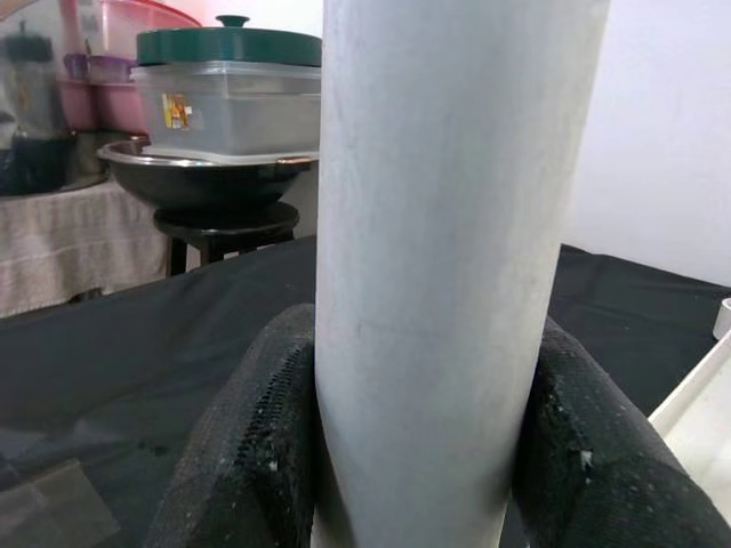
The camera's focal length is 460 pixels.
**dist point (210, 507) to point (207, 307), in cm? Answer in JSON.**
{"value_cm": 37.3}

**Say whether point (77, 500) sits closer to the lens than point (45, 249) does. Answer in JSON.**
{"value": true}

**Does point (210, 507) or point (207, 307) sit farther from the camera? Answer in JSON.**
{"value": "point (207, 307)"}

